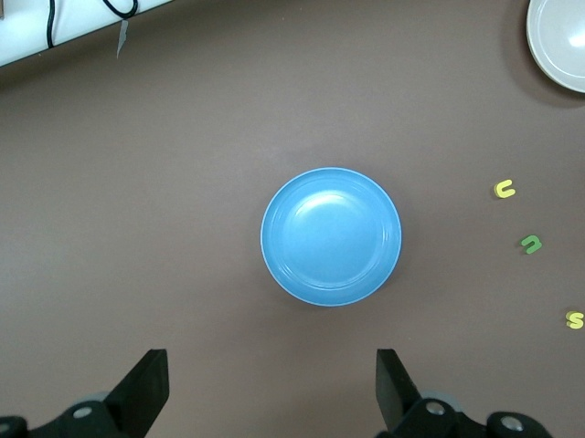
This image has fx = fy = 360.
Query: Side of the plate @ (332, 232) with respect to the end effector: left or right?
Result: right
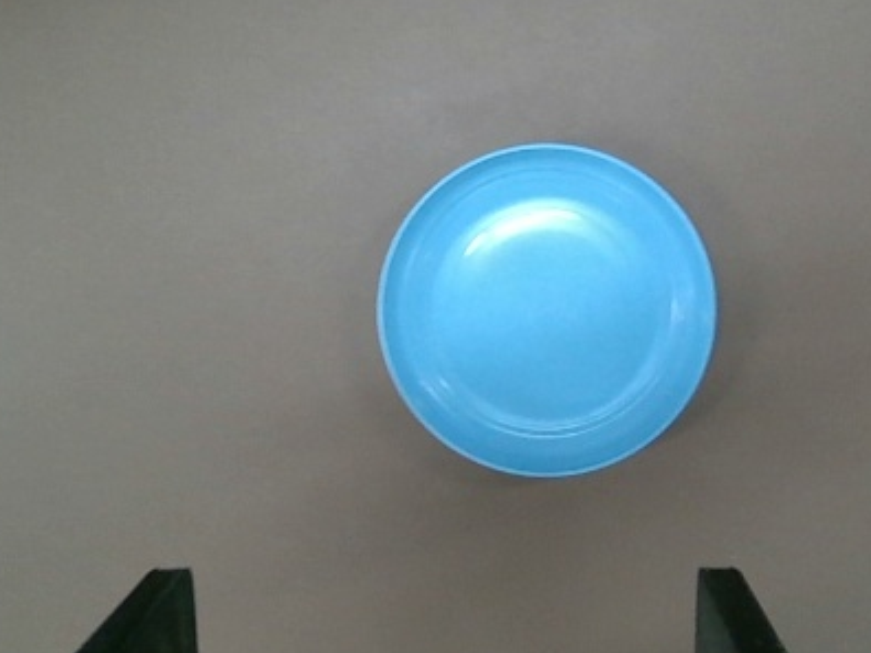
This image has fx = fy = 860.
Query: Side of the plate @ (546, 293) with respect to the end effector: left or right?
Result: right
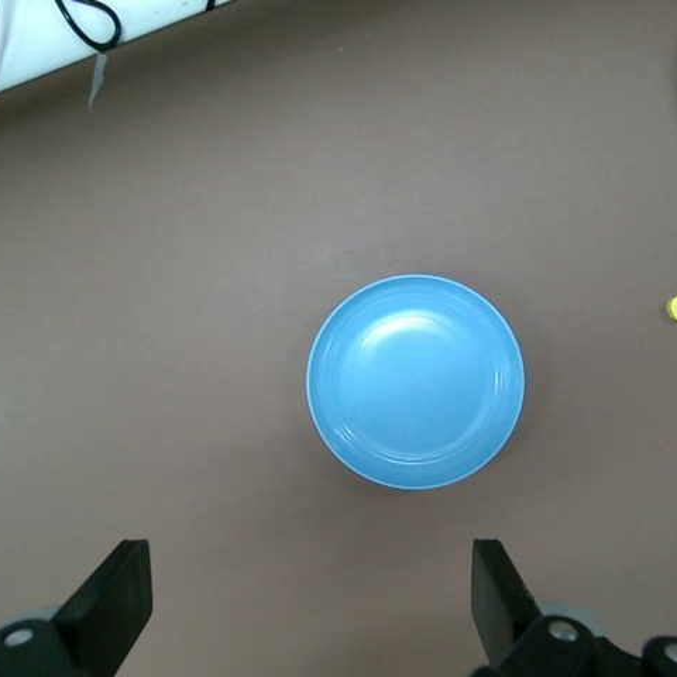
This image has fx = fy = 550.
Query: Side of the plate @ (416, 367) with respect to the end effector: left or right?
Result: right
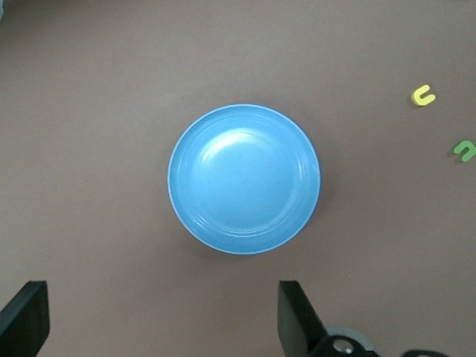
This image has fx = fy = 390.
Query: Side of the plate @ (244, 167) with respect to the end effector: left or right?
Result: right
